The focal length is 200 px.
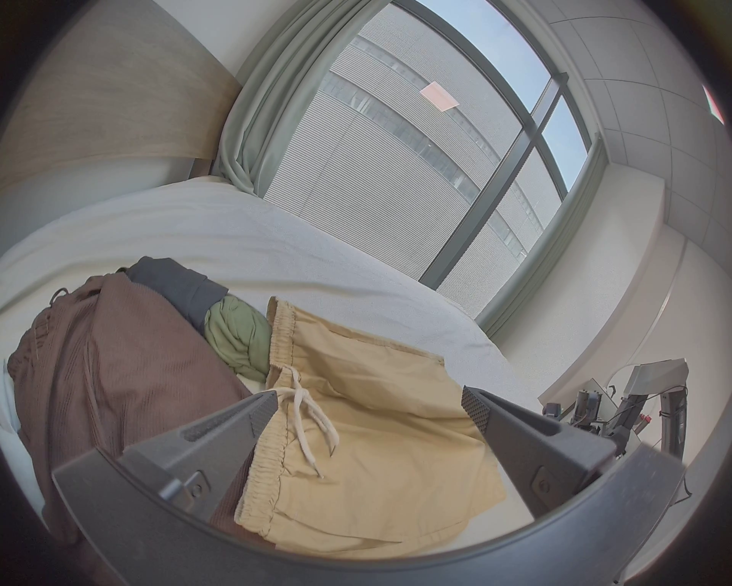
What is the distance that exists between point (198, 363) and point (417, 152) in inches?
55.09

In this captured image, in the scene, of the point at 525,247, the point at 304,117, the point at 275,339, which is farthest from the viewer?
the point at 525,247

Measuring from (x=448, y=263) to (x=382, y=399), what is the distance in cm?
134.7

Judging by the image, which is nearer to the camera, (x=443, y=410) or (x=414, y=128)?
(x=443, y=410)

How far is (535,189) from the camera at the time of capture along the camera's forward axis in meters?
1.252

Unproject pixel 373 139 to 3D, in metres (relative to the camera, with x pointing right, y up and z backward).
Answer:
(0.046, 0.886, -0.968)

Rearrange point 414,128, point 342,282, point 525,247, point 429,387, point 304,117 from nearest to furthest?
1. point 429,387
2. point 342,282
3. point 304,117
4. point 414,128
5. point 525,247

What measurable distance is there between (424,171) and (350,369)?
1.321m

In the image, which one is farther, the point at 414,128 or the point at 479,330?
the point at 479,330

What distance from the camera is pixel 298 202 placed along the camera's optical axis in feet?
3.501

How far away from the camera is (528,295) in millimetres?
1653

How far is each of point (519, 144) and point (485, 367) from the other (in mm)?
1677

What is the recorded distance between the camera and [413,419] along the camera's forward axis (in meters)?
0.279

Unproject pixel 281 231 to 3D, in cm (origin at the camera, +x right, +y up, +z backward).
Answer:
(-30.5, 22.3, -66.9)

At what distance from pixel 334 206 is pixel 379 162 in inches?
15.15

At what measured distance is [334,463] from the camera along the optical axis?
0.180 metres

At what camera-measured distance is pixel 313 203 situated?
3.590 ft

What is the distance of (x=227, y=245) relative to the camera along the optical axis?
1.316ft

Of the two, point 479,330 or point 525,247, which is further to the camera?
point 525,247

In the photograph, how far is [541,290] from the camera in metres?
1.621

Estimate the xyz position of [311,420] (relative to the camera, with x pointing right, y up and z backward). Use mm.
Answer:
(-64, -148, -201)

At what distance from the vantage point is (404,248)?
1.405m

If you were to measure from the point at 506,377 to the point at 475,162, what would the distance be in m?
1.409
